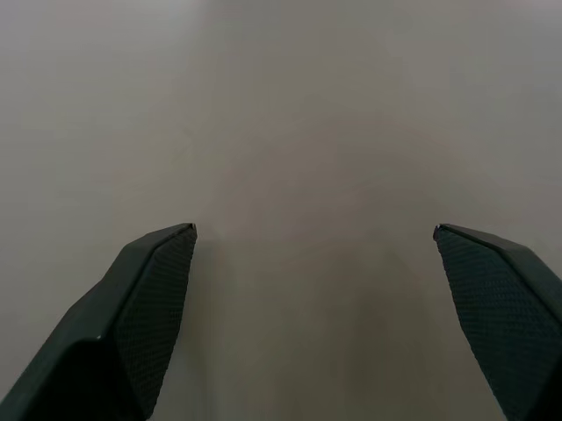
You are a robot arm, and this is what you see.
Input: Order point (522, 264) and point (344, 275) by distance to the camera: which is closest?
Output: point (522, 264)
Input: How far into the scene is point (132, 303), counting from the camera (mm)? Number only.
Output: 61
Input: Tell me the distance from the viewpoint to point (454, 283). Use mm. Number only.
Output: 93
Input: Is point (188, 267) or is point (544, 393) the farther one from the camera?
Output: point (188, 267)
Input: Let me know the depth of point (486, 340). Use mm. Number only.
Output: 75
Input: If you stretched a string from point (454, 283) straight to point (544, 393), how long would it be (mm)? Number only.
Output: 34
